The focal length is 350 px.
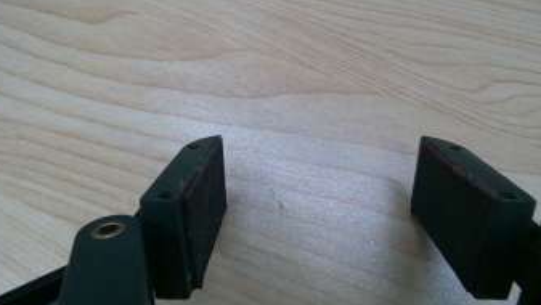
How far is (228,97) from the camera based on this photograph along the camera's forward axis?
5.26 inches

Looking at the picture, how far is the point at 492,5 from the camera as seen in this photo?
15.1cm

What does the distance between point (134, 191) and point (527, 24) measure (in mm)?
174

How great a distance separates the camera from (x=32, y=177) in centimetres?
12.2

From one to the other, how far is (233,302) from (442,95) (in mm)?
105

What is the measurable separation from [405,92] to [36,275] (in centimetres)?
13.7

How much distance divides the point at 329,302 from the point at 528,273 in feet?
0.171

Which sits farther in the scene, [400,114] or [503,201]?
[400,114]

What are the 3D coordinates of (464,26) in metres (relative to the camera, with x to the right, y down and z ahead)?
(0.085, -0.055, 0.146)

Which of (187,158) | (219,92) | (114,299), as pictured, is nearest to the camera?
(114,299)

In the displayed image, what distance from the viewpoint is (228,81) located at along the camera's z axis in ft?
0.450

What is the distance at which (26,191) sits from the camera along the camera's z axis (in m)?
0.120

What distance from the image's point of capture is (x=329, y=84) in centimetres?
13.5

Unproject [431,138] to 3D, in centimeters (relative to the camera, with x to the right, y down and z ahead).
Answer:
(4.3, -0.4, 9.0)

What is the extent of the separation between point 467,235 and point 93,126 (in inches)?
4.90

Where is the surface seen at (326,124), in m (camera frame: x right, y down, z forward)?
(0.021, -0.010, 0.126)

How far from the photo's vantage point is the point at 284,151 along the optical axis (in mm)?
122

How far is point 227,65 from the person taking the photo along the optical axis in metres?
0.141

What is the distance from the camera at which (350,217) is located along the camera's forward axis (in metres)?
0.110

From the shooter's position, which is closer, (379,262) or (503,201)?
(503,201)

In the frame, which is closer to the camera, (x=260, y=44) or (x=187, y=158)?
(x=187, y=158)

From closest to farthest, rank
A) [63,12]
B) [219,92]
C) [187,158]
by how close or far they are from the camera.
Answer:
[187,158] < [219,92] < [63,12]

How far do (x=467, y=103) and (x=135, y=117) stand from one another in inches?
4.91
